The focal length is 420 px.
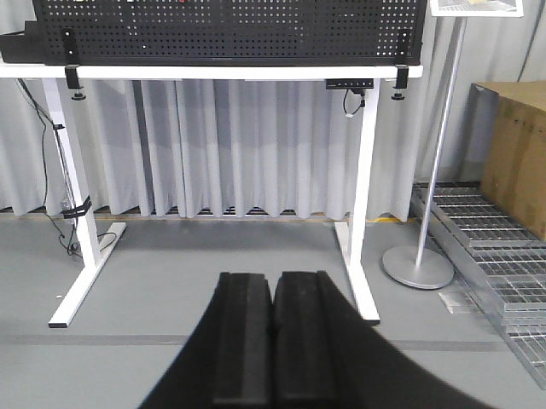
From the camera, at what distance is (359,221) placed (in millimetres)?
1615

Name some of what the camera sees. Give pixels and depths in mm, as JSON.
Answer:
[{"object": "cardboard box", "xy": [512, 153], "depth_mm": 1715}]

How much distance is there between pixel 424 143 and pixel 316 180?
0.57m

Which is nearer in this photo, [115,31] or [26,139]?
[115,31]

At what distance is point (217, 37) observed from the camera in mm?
1098

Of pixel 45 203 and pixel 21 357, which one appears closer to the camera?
pixel 21 357

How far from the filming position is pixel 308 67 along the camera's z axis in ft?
3.72

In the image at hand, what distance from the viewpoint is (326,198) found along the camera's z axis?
210.1 centimetres

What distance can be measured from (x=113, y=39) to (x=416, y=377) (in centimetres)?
118.9

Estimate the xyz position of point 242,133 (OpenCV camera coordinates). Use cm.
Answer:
(-13.4, -26.6, 193.1)

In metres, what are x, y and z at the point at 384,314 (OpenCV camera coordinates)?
(0.393, 0.433, 1.480)

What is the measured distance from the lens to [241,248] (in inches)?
73.48

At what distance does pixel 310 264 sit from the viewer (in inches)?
69.18

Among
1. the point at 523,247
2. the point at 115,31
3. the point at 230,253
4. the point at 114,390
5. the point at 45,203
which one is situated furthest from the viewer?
the point at 45,203

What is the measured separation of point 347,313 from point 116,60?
1.17 metres

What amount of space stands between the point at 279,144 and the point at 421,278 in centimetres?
84.1

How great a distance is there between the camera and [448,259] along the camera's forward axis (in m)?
1.75

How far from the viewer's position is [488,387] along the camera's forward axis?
1203 mm
